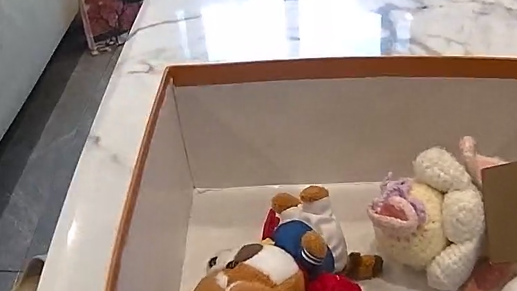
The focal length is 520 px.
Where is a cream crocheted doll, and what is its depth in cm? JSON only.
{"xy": [429, 218], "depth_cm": 29.2}
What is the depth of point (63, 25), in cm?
123.2
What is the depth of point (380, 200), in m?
0.308
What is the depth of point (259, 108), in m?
0.354
